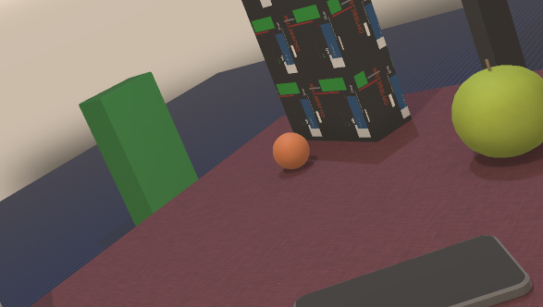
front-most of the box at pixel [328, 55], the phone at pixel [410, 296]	the phone
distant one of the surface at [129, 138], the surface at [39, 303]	the surface at [129, 138]
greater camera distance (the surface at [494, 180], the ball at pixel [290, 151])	the ball at pixel [290, 151]
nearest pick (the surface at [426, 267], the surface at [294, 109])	the surface at [426, 267]
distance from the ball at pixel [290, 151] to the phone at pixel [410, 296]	32.9 cm
